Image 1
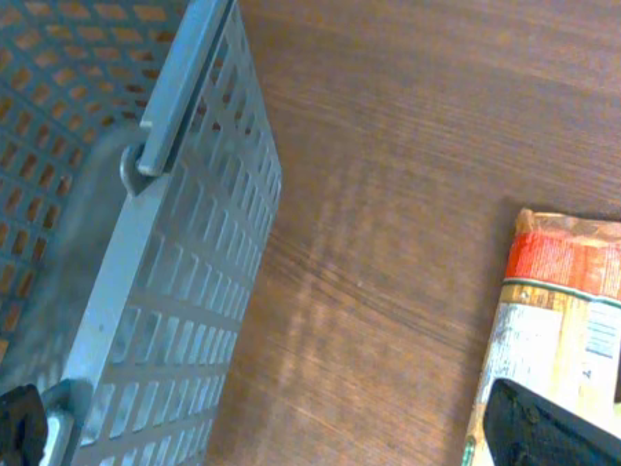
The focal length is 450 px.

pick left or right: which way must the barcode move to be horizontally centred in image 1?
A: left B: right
A
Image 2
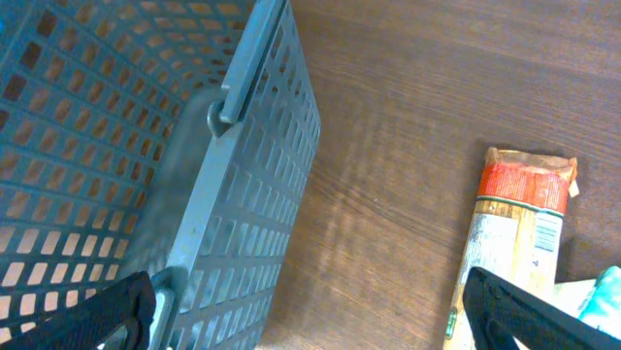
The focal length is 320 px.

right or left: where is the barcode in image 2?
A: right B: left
A
